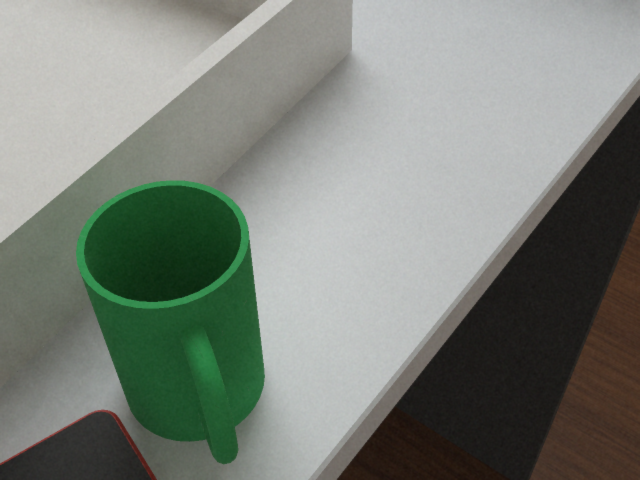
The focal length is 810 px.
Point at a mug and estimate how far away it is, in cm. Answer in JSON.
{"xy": [153, 338], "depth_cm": 30.5}
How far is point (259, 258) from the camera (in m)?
0.437
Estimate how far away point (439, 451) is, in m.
1.263
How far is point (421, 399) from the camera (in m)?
1.250
